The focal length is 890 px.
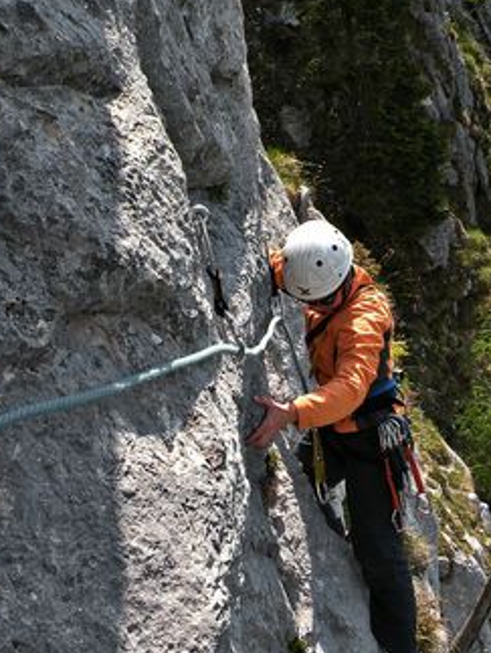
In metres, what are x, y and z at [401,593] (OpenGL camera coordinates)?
(1.20, -2.06, -6.79)

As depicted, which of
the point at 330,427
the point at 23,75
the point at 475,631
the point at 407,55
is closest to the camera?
the point at 23,75

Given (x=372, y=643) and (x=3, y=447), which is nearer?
(x=3, y=447)

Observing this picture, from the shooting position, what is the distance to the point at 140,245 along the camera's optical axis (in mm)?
4328

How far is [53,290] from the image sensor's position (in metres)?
3.92

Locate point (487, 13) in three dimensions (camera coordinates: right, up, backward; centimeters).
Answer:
(893, 1151, -3296)

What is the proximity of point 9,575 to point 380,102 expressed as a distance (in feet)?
59.9

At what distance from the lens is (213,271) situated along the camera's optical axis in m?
5.63

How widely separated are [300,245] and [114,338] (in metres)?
2.22

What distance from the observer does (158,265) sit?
174 inches

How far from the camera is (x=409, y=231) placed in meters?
20.5

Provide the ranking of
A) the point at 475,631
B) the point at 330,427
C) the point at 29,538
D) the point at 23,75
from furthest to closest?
the point at 475,631 > the point at 330,427 > the point at 23,75 > the point at 29,538

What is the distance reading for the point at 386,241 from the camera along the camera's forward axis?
2034 cm

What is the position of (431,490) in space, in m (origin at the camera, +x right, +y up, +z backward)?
(2.48, -2.19, -11.77)

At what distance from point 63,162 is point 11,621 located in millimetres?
1997

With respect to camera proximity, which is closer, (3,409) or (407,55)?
(3,409)

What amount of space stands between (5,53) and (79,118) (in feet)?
1.43

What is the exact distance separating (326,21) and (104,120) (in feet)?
55.0

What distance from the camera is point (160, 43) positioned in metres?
5.39

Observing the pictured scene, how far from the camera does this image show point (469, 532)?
12392 mm

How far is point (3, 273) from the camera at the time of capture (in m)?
3.77

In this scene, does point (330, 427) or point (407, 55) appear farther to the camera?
point (407, 55)

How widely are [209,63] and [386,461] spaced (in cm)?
312
